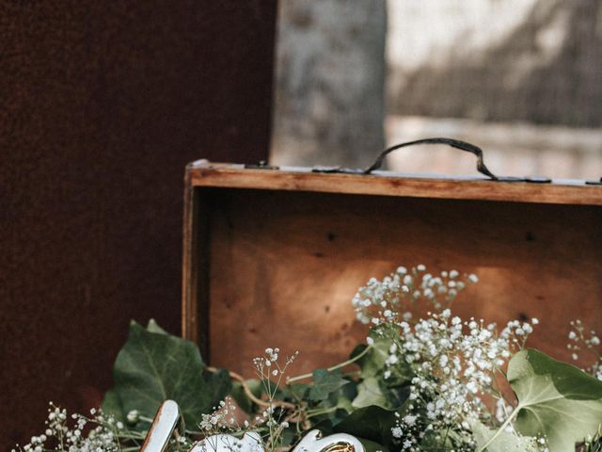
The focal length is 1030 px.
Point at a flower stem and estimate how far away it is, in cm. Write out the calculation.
Position in the image: (331, 368)
Edge pixels: (286, 383), (372, 347)
Size in pixels = sqrt((372 - 286)**2 + (383 - 347)**2) = 93 px
Real size ~ 6.6 cm
Depth = focal length * real size / size in pixels = 1030 * 6.6 / 93 = 73.1 cm
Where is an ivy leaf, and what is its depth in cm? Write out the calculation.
Position in the image: (163, 377)
Edge pixels: (114, 367), (229, 389)
Size in pixels = sqrt((229 - 114)**2 + (389 - 367)**2) = 117 px
Real size ~ 8.5 cm
Depth = focal length * real size / size in pixels = 1030 * 8.5 / 117 = 74.8 cm
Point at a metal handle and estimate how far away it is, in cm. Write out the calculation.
Position in the image: (437, 141)
Edge pixels: (381, 153), (482, 154)
Size in pixels = sqrt((482 - 381)**2 + (154 - 153)**2) = 101 px
Real size ~ 7.2 cm
Depth = focal length * real size / size in pixels = 1030 * 7.2 / 101 = 73.4 cm
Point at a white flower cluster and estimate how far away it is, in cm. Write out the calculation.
Position in the image: (406, 293)
Edge pixels: (353, 306), (476, 276)
Size in pixels = sqrt((476 - 353)**2 + (306 - 276)**2) = 127 px
Real size ~ 9.7 cm
Depth = focal length * real size / size in pixels = 1030 * 9.7 / 127 = 78.7 cm
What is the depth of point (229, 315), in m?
0.875
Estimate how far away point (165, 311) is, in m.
0.947
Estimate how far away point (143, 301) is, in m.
0.899
